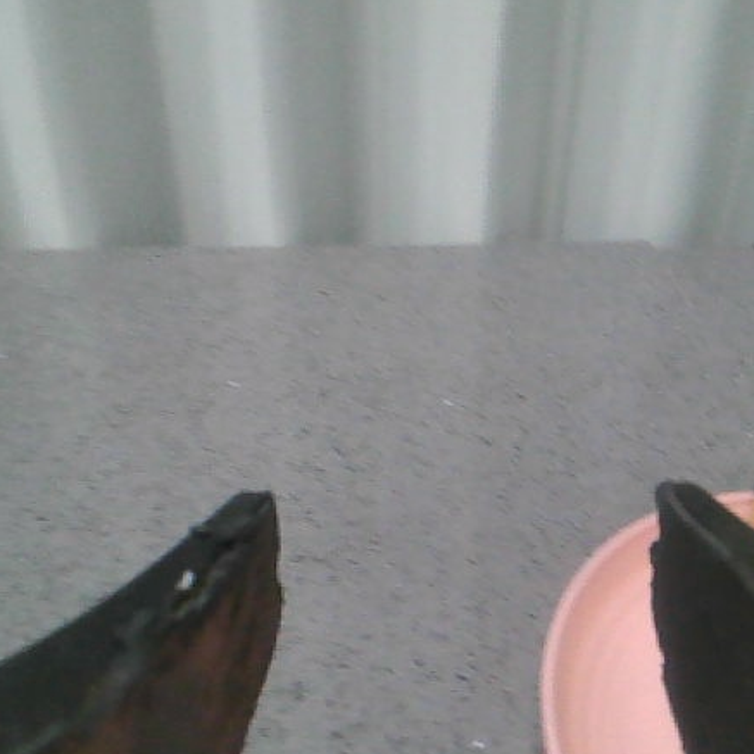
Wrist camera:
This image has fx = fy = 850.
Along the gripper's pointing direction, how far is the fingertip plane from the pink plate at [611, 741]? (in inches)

4.5 inches more.

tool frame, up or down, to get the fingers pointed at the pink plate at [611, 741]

Move down.

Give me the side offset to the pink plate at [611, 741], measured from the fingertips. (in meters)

It's 0.049 meters right.

